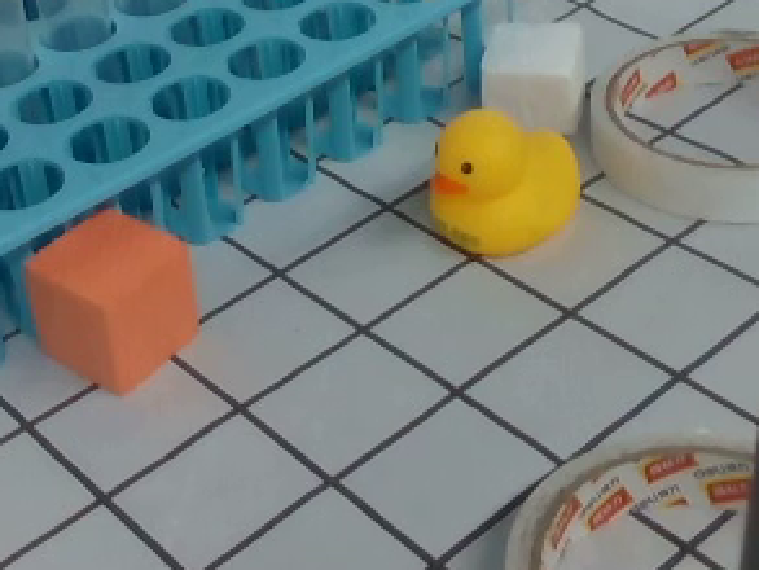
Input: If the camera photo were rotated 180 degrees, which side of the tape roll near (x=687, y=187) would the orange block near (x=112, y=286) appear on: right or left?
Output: right
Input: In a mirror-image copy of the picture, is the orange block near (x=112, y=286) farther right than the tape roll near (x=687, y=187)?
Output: yes
